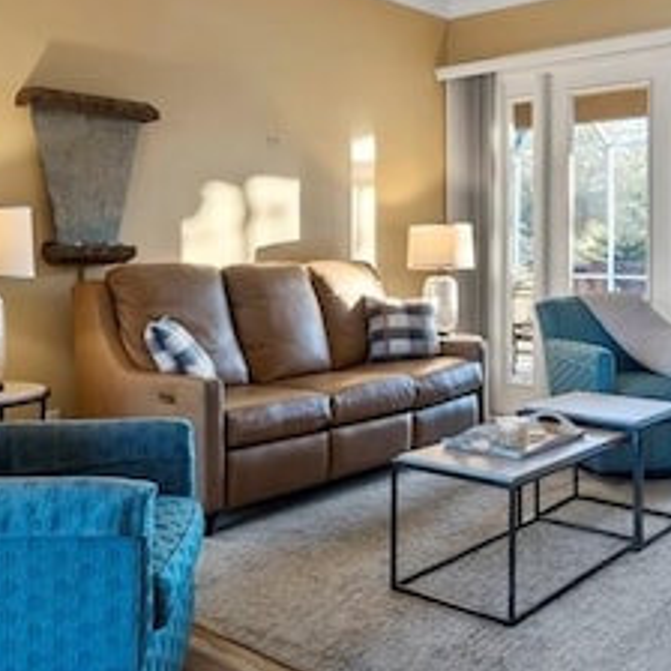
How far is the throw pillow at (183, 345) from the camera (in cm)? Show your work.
Opposite edges: (153, 318), (206, 380)
True size: about 33.3 cm
Apparent size = sqrt((206 - 153)^2 + (380 - 318)^2) = 82 px
Focal length: about 910 px
Distance = focal length * true size / apparent size = 910 * 33.3 / 82 = 369.5 cm
